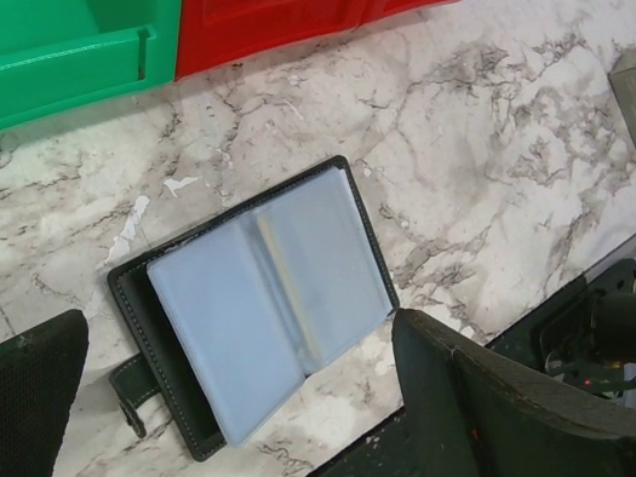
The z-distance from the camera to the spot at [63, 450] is 21 centimetres.
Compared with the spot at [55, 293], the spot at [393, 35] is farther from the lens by 15 centimetres.
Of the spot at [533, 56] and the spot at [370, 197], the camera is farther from the spot at [533, 56].
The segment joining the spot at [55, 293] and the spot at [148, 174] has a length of 7 centimetres.
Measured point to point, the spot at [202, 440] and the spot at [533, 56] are 42 centimetres apart.
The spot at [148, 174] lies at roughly 24 centimetres from the camera.
